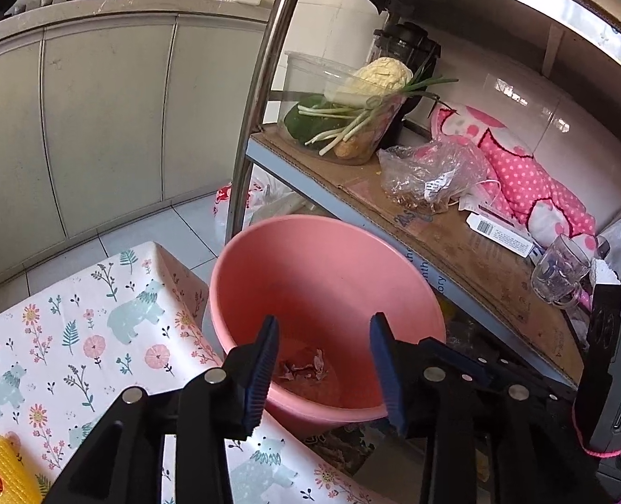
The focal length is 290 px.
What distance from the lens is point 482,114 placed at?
0.51 metres

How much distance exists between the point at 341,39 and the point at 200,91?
0.47 m

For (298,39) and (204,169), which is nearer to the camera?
(298,39)

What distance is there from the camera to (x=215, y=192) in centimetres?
116.3

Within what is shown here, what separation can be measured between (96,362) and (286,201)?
50.8 centimetres

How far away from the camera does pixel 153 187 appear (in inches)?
35.34

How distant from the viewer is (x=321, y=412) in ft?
0.55

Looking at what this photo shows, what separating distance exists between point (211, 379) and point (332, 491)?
15.5 cm

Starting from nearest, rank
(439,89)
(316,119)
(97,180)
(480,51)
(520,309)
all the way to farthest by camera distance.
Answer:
(520,309) < (316,119) < (480,51) < (439,89) < (97,180)

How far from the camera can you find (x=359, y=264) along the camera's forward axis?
0.35m

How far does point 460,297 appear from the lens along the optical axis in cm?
34.3

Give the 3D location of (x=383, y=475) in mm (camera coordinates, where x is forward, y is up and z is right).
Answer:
(326, -338, 104)

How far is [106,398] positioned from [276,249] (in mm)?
232

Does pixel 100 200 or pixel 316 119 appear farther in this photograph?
pixel 100 200

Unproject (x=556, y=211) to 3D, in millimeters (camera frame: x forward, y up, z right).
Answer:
(426, 84, 503)

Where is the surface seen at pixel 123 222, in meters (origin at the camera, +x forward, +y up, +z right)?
(0.879, 0.103, -0.677)

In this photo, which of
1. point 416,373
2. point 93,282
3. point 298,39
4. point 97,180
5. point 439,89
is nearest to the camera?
point 416,373

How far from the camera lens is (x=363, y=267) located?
1.157ft

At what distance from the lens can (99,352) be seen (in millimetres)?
180

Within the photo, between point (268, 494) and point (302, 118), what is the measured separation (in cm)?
47.1

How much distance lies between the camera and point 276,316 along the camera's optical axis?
1.301 feet

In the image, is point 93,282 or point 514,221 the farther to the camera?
point 514,221

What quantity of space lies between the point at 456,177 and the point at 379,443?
411mm
